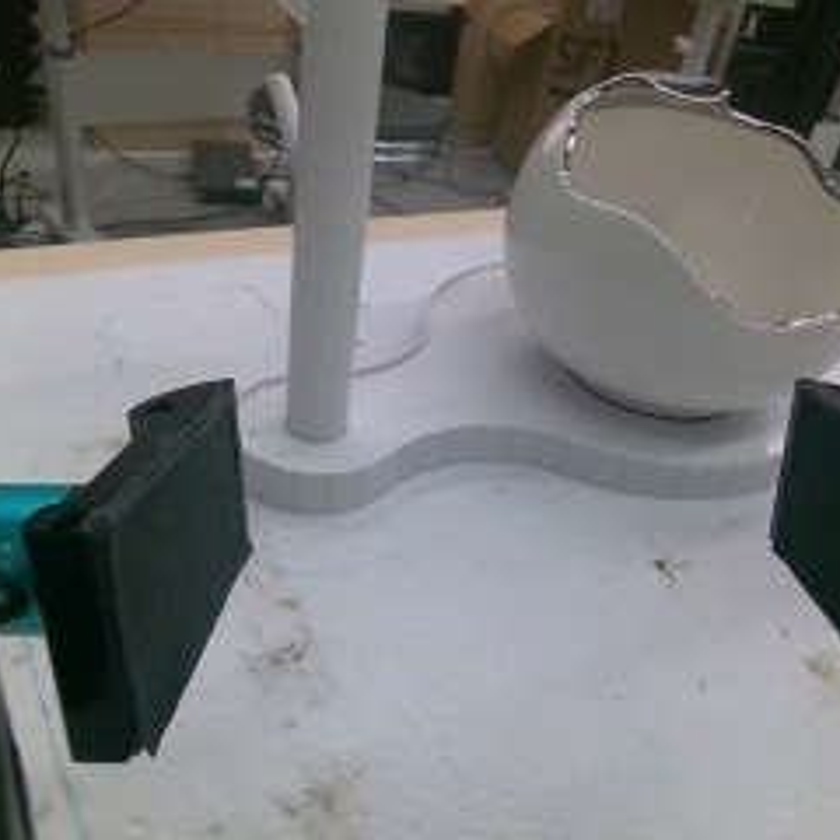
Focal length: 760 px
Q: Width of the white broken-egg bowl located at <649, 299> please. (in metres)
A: 0.121
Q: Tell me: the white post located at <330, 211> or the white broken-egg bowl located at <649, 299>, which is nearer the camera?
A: white post
